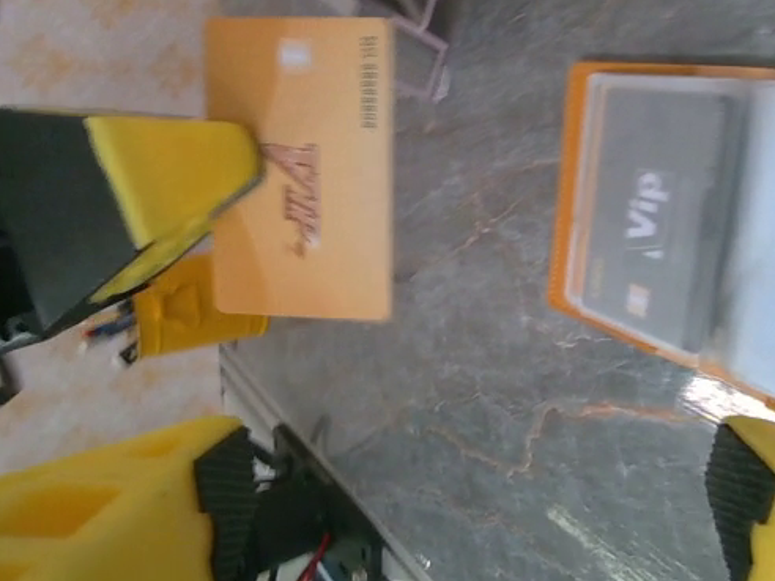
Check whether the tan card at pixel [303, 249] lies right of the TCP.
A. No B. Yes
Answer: A
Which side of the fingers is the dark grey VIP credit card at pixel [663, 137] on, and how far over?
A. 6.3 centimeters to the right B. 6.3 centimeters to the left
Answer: A
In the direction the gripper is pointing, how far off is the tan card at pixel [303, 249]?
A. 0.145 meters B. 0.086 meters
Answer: B
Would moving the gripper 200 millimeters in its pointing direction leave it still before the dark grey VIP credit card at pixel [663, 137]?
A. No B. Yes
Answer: A
